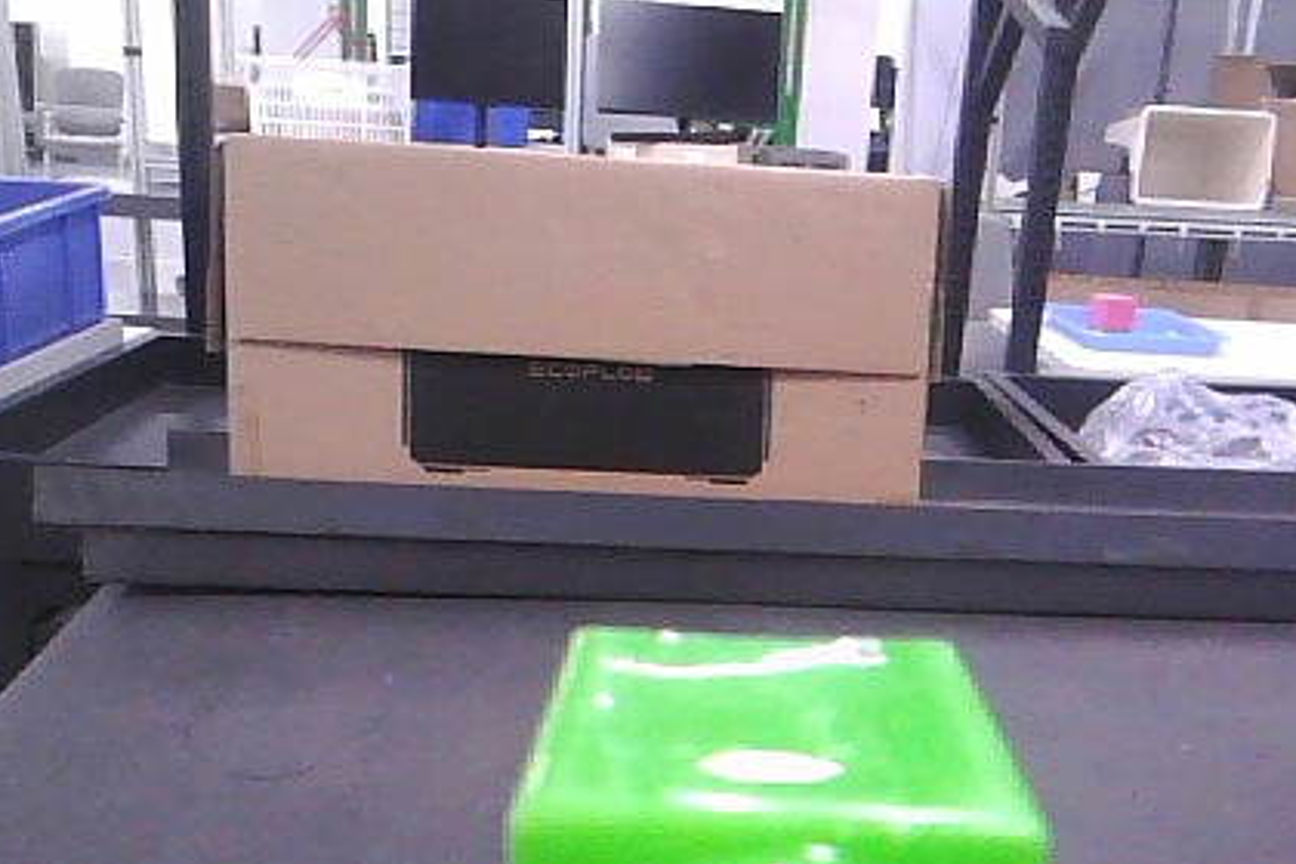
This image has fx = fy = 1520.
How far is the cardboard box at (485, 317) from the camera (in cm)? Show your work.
Physical size ≈ 44.6 cm
Opposite edges: (228, 304), (930, 342)
Size in the image = √((930 - 228)² + (342 - 304)²) = 703 px
Depth = focal length · physical size / size in the image = 1520 · 44.6 / 703 = 96.4 cm
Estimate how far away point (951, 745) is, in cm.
10.1
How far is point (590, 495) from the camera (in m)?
0.986
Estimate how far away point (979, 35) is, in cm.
190.7
